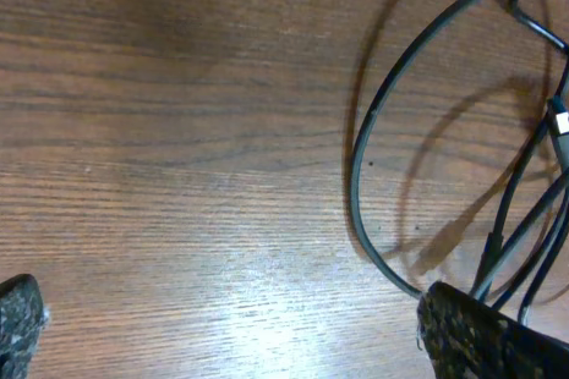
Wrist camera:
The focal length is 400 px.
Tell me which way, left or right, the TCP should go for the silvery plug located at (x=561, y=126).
Hmm, right.
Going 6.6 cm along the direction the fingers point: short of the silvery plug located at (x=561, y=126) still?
Yes.
